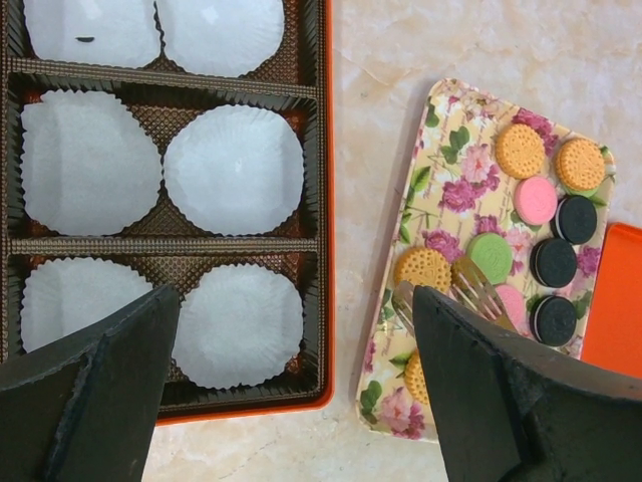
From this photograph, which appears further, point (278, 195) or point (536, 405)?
point (278, 195)

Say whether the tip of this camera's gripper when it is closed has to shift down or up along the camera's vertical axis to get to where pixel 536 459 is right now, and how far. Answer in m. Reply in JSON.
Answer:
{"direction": "down", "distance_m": 0.018}

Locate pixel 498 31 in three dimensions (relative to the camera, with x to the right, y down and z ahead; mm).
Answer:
(162, -192, 405)

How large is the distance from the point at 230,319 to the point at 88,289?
0.098 meters

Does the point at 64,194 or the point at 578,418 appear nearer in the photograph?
the point at 578,418

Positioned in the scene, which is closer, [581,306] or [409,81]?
[409,81]

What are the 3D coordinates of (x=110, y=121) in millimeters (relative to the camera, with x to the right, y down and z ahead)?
(-142, -81, 283)

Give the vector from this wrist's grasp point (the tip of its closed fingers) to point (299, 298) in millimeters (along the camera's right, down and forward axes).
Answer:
(-7, 23, 172)

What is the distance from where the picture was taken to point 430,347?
0.435ft

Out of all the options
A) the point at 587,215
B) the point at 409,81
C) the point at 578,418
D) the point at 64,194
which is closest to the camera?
the point at 578,418

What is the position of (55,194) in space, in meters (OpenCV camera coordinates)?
(-0.175, -0.031, 0.274)

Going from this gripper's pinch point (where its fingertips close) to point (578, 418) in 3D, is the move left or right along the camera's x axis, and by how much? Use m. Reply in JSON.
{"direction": "right", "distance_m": 0.047}

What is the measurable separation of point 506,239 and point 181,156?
0.289 m

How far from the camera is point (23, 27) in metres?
0.255

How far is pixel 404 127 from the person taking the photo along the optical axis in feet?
1.219

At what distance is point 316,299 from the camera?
29.8cm

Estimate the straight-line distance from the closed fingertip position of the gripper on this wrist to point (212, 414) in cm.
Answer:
15.5

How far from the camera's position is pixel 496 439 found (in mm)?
91

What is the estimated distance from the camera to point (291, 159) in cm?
32.2

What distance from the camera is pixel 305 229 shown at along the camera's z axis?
1.035ft

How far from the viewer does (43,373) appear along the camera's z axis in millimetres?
74

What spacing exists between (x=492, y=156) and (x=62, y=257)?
354 mm

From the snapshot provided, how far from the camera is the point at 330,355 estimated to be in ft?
0.949

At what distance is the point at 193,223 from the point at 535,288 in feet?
1.028

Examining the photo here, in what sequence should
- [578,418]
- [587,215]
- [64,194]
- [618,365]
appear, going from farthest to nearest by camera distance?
[618,365]
[587,215]
[64,194]
[578,418]

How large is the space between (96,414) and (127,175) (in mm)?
234

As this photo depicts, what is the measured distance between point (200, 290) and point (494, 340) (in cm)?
22.7
